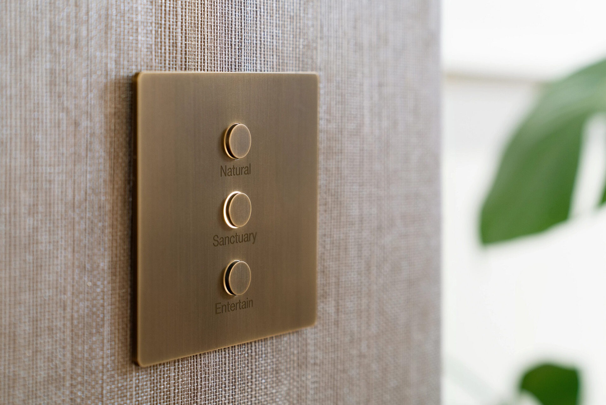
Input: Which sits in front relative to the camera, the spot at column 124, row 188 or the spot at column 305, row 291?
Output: the spot at column 124, row 188
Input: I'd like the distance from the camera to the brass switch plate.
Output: 23.7 centimeters
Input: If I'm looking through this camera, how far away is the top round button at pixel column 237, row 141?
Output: 24.3 centimeters
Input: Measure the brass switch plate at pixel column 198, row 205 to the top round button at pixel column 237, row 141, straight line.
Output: 2.4 centimeters
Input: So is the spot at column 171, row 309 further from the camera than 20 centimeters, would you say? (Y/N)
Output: Y
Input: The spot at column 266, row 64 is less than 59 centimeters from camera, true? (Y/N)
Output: Y
